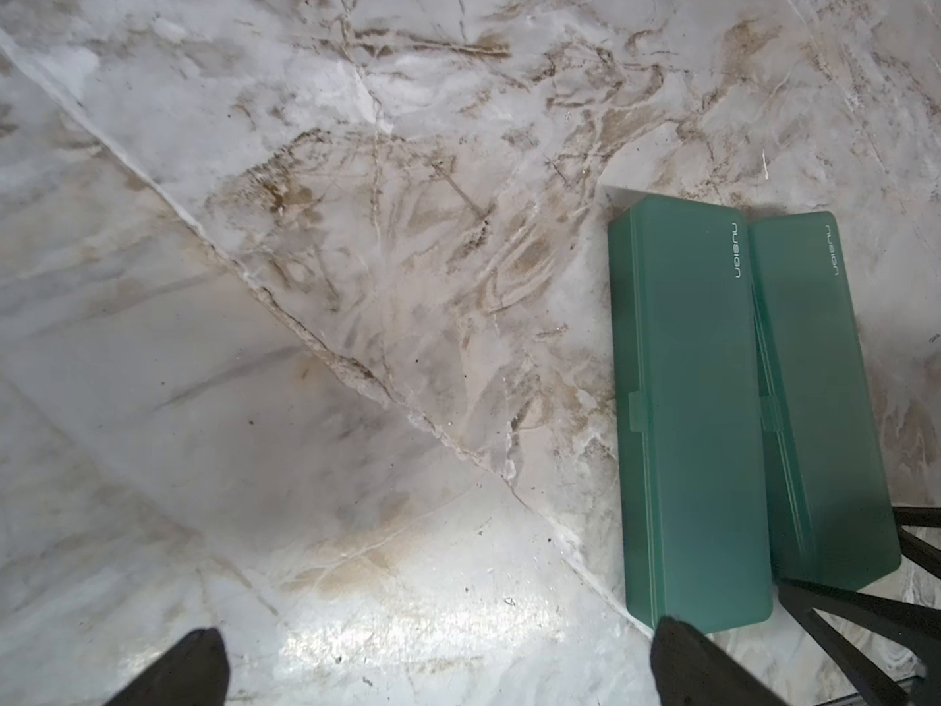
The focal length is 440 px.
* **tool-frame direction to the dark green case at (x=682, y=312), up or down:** up
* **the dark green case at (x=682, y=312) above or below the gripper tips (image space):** above
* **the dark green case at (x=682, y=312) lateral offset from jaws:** right by 115 millimeters
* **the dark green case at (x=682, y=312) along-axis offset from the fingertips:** 142 millimeters
